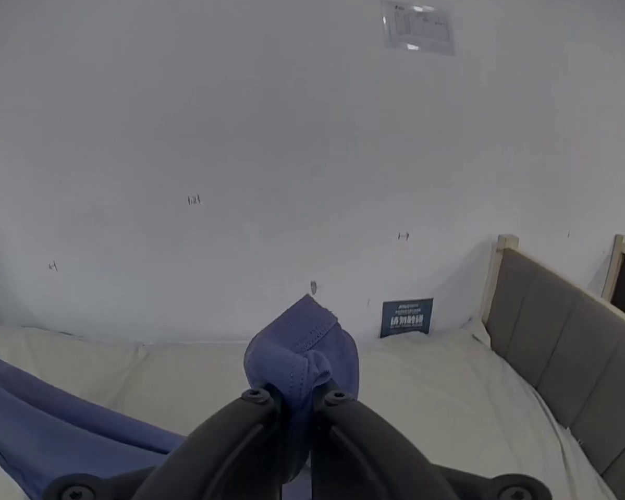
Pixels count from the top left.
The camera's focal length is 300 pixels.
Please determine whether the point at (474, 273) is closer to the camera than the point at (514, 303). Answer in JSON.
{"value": false}
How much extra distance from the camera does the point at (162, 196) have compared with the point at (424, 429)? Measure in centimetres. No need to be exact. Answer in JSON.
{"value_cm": 25}
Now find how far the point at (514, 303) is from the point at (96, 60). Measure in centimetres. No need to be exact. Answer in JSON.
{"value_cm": 146}
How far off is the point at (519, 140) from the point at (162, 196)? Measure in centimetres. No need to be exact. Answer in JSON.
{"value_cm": 115}
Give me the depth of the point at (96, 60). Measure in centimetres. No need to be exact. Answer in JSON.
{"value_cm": 64}
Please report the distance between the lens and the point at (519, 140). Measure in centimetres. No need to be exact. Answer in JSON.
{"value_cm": 79}
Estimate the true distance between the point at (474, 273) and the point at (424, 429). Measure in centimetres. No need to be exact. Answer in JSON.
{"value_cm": 57}
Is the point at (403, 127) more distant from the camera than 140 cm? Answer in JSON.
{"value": false}
